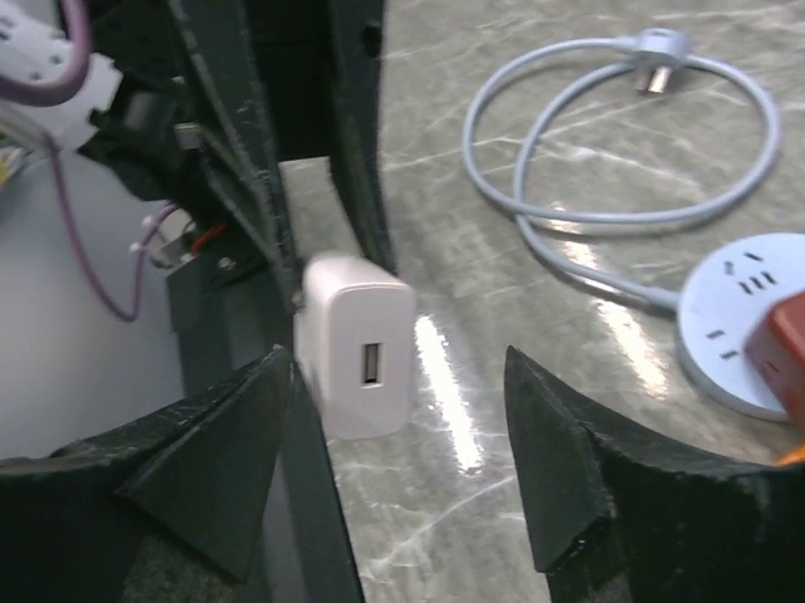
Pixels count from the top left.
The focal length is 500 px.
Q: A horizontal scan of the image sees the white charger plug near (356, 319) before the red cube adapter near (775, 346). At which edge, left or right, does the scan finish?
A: right
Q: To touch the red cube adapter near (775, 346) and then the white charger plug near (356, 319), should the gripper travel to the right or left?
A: left
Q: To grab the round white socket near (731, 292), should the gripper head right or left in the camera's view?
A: right
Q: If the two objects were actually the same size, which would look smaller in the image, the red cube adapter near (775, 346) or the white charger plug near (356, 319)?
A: the red cube adapter
